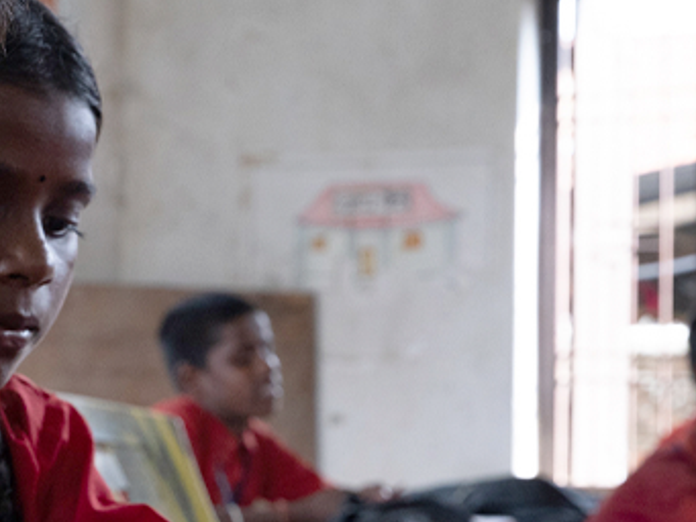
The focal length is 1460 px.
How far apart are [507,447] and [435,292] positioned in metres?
0.53

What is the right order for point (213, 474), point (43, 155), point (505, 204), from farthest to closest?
point (505, 204) > point (213, 474) > point (43, 155)

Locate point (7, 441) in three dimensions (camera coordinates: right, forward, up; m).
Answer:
(-0.28, 1.16, -0.15)

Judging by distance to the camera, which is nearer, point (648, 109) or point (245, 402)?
point (245, 402)

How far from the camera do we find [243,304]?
3643 mm

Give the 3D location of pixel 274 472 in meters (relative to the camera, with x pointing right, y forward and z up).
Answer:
(-0.18, 3.51, -0.51)

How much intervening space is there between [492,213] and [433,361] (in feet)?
1.66

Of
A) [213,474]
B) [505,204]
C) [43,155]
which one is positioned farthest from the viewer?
[505,204]

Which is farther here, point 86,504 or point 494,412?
point 494,412

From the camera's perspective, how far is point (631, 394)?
4.68 metres

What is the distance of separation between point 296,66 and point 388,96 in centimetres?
33

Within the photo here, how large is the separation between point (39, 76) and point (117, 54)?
387 centimetres

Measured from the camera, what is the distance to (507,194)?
4.62 meters

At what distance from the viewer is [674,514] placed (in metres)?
2.35

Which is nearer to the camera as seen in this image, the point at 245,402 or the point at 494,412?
the point at 245,402

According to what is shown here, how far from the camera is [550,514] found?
287cm

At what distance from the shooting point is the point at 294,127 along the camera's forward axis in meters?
4.82

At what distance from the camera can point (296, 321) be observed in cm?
472

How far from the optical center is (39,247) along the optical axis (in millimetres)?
1049

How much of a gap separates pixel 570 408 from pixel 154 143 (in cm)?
161

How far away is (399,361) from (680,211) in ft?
3.20

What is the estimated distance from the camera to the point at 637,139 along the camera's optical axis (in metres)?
4.69

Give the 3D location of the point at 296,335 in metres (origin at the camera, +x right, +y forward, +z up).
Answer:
(-0.17, 4.71, -0.24)
